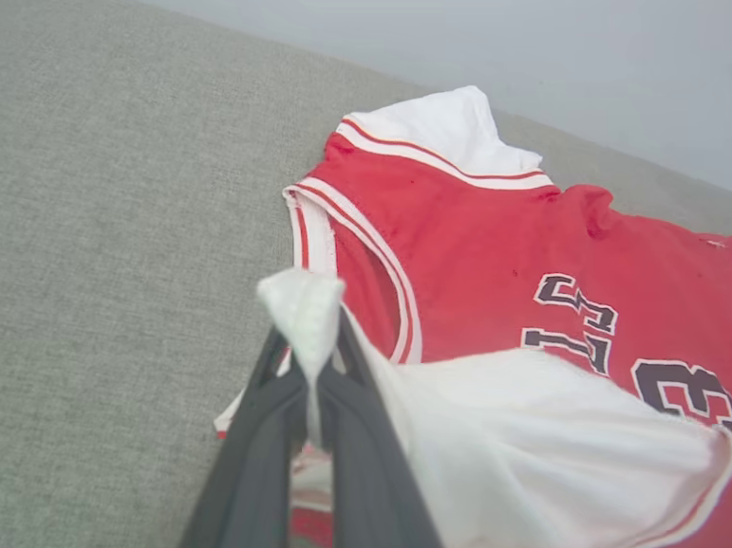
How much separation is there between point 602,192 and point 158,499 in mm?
335

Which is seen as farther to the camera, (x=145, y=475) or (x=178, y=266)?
(x=178, y=266)

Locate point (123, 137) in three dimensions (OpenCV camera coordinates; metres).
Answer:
(-0.146, -0.083, 0.270)

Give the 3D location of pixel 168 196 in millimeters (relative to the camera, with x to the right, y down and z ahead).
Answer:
(-110, -44, 253)

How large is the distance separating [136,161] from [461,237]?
20.4 centimetres

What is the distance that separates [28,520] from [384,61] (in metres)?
0.615

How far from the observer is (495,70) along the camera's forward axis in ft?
2.086

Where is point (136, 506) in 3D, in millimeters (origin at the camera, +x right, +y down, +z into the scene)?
(-86, 88, 167)

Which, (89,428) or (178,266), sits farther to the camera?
(178,266)

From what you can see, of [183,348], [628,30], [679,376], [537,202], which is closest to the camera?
[183,348]

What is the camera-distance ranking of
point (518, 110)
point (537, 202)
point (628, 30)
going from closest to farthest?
point (537, 202)
point (628, 30)
point (518, 110)

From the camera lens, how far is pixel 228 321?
0.219m

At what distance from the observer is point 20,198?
22.2cm

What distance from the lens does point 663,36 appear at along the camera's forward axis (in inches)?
23.72

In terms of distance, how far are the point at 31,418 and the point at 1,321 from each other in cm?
4.7

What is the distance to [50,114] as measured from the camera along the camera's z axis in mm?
264

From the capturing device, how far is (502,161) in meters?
0.367

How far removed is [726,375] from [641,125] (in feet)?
1.669

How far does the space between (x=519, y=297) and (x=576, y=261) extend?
2.44 inches

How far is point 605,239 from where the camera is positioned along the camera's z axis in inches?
13.71

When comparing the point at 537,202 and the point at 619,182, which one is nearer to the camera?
the point at 537,202

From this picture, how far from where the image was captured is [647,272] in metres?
0.352

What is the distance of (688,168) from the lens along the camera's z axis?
76.1 centimetres
